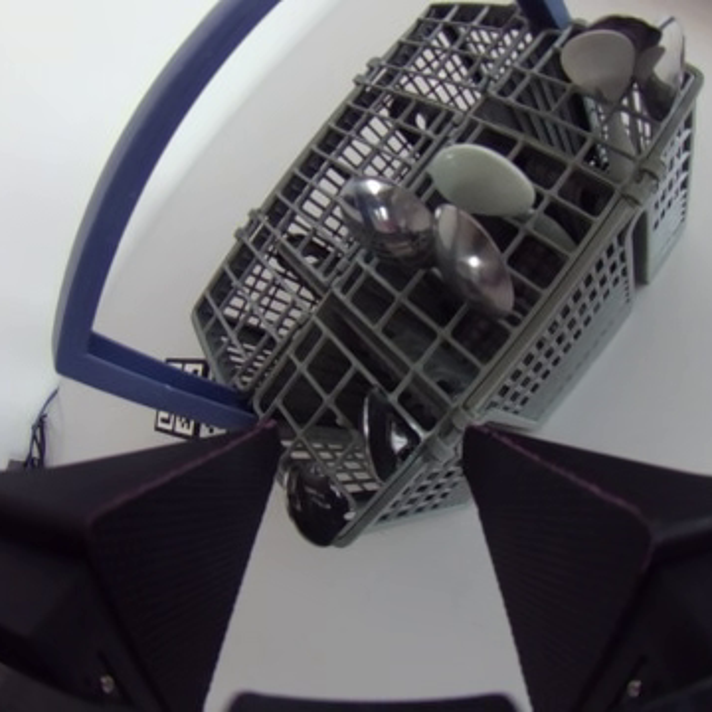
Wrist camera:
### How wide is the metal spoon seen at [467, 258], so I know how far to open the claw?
0.016 m, roughly.

